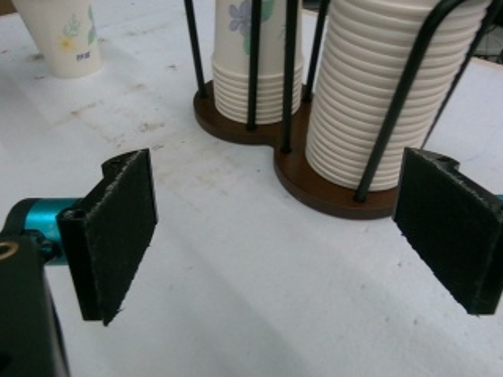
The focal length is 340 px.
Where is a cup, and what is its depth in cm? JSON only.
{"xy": [57, 19], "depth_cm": 31.2}
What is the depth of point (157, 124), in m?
0.288
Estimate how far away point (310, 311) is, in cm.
16.9
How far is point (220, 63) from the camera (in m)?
0.251
